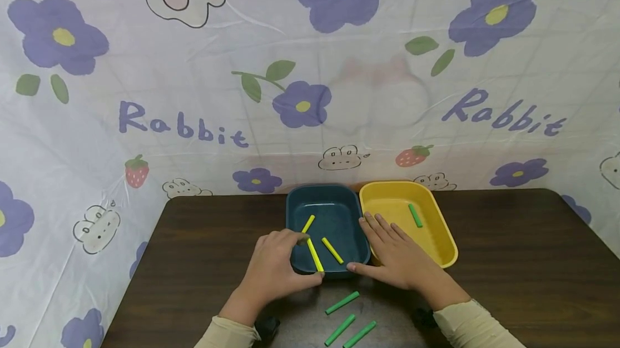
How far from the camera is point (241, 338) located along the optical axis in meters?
0.405

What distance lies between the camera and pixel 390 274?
1.634 feet

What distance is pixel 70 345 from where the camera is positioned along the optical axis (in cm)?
42.8

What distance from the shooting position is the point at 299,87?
495 millimetres

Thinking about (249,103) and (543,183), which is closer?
(249,103)

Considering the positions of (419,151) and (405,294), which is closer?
(405,294)

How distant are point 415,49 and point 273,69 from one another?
221mm

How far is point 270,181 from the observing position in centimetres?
71.6

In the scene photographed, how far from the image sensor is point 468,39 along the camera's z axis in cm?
44.6

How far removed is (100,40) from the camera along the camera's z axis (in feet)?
1.421

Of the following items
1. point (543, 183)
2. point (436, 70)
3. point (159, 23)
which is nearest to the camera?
point (159, 23)

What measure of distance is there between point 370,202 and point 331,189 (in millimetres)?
104

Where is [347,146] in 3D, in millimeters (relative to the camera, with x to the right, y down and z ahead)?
(78, -64, 613)

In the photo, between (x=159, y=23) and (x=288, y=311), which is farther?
(x=288, y=311)

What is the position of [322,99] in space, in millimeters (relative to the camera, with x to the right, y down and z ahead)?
(22, -145, 514)

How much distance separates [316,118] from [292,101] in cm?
5.9

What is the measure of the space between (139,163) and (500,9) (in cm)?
72.1

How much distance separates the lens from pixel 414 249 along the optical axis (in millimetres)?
536

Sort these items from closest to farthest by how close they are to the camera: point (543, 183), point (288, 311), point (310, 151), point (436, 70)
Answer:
1. point (436, 70)
2. point (288, 311)
3. point (310, 151)
4. point (543, 183)

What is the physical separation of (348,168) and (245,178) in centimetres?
25.0

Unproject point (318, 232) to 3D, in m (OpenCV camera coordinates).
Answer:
(0.018, 0.149, 0.658)

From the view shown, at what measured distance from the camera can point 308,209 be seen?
2.332ft

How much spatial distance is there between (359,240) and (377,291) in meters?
0.121
